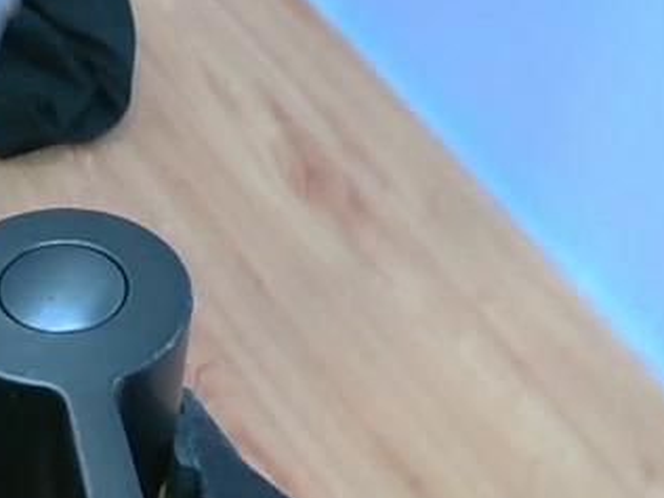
whether the spot at pixel (305, 288) is farther from the viewer than the spot at pixel (167, 278)
Answer: yes
Which of the spot at pixel (99, 425) and the spot at pixel (517, 122) is at the front, depth-wise?
Answer: the spot at pixel (99, 425)
Along the viewing direction, how far away is the spot at pixel (616, 312)?
Answer: 0.727 m
